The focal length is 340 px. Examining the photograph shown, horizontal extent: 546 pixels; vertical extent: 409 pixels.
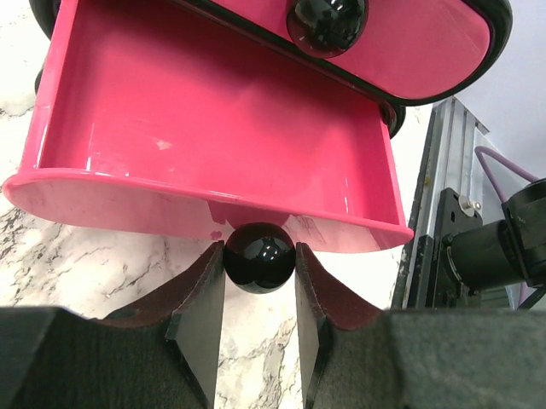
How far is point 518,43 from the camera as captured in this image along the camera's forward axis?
1.481ft

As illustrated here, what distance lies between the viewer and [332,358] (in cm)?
5.3

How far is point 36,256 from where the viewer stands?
176 millimetres

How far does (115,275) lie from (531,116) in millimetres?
608

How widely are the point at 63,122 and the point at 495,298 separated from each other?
0.44 m

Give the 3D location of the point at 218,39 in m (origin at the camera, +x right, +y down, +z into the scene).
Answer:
(-0.032, -0.094, 0.184)

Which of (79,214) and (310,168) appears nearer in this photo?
(79,214)

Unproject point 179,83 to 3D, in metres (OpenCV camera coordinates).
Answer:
(-0.048, -0.063, 0.167)

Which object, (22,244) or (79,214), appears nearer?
(79,214)

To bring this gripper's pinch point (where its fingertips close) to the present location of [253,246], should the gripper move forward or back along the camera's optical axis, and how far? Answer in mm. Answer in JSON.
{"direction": "back", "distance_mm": 18}

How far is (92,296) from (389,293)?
23.8cm

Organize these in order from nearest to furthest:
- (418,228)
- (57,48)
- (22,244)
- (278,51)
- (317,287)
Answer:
(317,287)
(57,48)
(278,51)
(22,244)
(418,228)

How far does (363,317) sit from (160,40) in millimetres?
163

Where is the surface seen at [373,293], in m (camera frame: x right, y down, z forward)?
(0.085, 0.074, 0.292)

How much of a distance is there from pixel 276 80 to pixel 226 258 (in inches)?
4.64

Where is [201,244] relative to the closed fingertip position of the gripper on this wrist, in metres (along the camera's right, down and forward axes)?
(-0.043, 0.006, 0.078)

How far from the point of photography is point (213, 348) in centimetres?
11.5

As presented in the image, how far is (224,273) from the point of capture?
139mm

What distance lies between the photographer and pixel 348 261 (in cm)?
29.2

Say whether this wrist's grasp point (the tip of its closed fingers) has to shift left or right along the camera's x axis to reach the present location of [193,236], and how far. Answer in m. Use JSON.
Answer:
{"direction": "left", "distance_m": 0.031}

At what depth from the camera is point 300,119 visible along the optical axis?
0.658ft

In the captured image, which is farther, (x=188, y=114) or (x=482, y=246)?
(x=482, y=246)

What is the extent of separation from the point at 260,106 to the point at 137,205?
0.10 m

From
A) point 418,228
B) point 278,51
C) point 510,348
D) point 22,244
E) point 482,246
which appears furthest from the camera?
point 418,228

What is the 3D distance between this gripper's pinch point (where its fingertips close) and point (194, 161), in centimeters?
5.4

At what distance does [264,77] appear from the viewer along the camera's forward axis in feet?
0.64

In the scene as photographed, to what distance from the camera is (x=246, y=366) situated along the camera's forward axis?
21.1 centimetres
